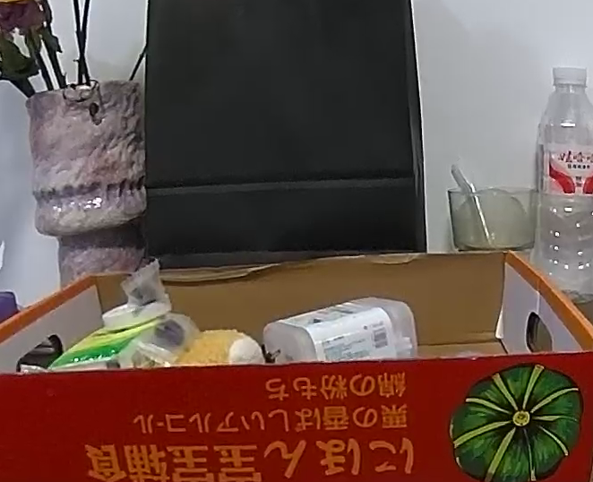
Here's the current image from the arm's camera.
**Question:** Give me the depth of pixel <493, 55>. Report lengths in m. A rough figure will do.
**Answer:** 0.63 metres

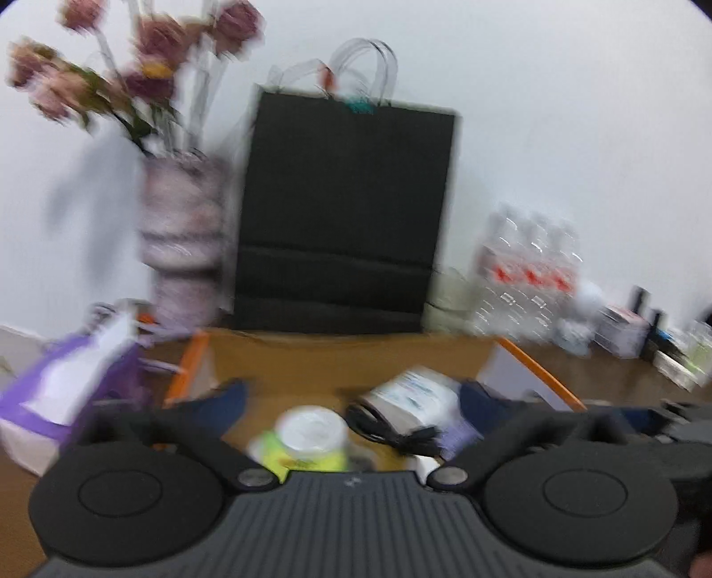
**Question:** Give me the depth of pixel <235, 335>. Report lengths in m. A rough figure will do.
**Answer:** 0.30 metres

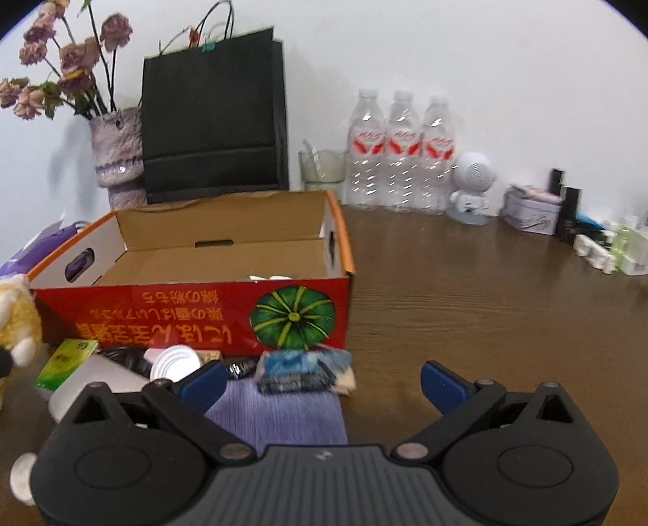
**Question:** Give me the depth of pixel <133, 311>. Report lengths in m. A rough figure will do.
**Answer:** 0.19 metres

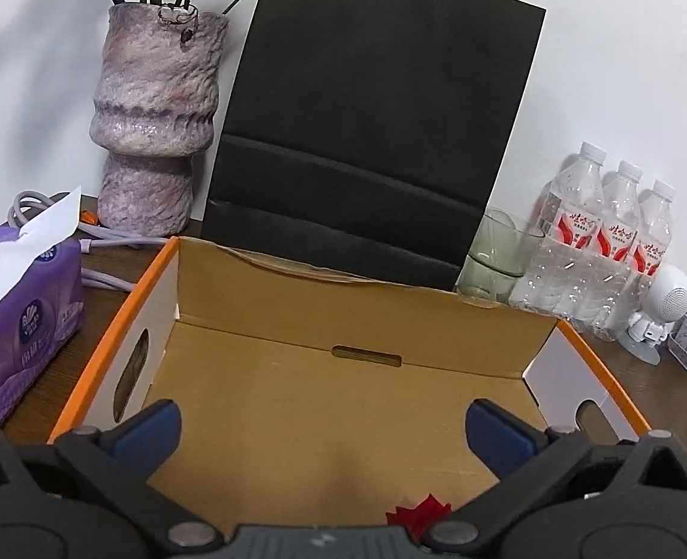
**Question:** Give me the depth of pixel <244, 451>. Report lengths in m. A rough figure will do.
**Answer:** 0.24 metres

